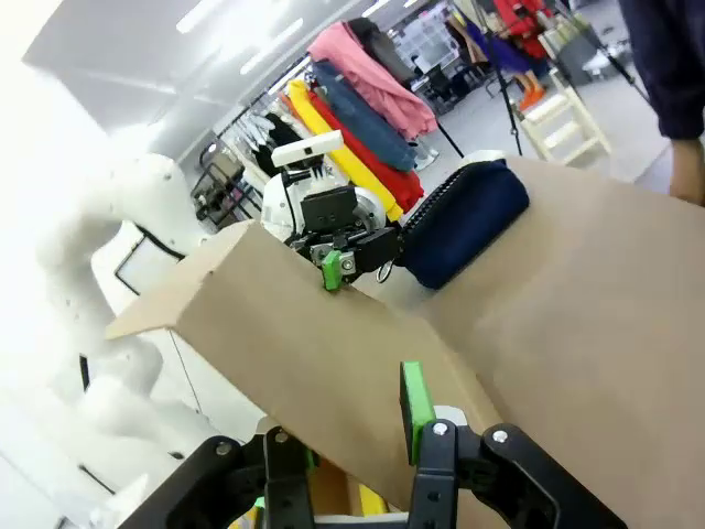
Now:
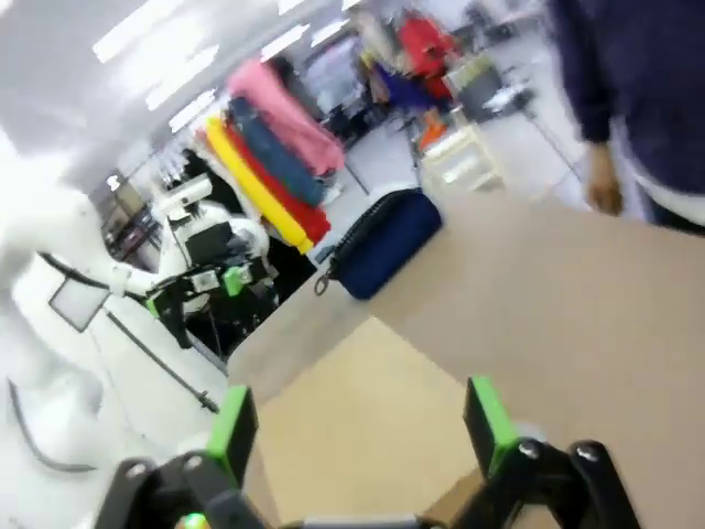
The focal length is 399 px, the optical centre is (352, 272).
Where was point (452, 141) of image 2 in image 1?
[552, 104]
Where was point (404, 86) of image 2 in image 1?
[500, 46]
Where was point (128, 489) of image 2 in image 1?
on the gripper
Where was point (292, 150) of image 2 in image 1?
[381, 113]
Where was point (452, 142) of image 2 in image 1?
[552, 105]
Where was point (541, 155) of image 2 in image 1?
[644, 122]
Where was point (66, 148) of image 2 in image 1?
[156, 116]
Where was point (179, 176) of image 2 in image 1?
[264, 141]
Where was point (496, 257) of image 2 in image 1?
[587, 250]
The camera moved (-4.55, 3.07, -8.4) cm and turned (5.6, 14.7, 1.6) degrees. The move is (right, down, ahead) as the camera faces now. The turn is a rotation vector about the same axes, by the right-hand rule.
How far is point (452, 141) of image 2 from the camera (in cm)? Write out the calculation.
In image 1: (552, 104)
Lens distortion: too large to triangulate
Depth ≈ 251.1 cm
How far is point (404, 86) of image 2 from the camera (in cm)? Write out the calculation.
In image 1: (500, 46)
Lens distortion: too large to triangulate
Depth ≈ 409.3 cm
